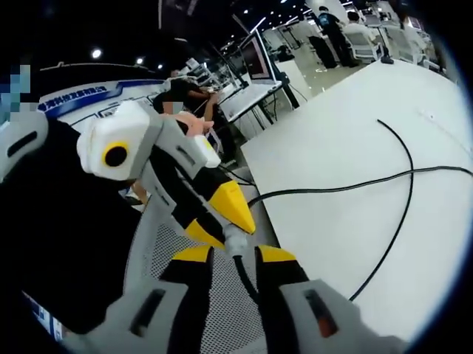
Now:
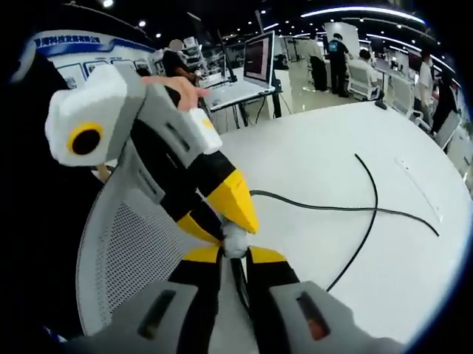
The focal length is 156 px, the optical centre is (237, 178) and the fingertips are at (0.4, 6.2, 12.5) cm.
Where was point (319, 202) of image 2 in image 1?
[352, 181]
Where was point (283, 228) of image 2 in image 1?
[320, 218]
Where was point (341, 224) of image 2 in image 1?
[380, 197]
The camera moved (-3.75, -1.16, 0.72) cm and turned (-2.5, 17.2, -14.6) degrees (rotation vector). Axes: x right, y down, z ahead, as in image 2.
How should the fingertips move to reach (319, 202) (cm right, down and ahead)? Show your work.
In image 1: (352, 181)
Lens distortion: too large to triangulate
Depth by eye ≈ 31.3 cm
Right of the camera ≈ 18.5 cm
Down from the camera ≈ 5.3 cm
From the fingertips = (right, down, depth) - fingertips = (18.5, 5.3, 31.3) - (0.4, 6.2, 12.5) = (18.1, -0.9, 18.8) cm
Would closing now pinch that exact spot? no
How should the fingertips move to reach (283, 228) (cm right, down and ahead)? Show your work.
In image 1: (320, 218)
Lens distortion: too large to triangulate
Depth by eye ≈ 29.5 cm
Right of the camera ≈ 9.4 cm
Down from the camera ≈ 10.0 cm
From the fingertips = (right, down, depth) - fingertips = (9.4, 10.0, 29.5) - (0.4, 6.2, 12.5) = (9.0, 3.8, 17.0) cm
Would closing now pinch that exact spot? no
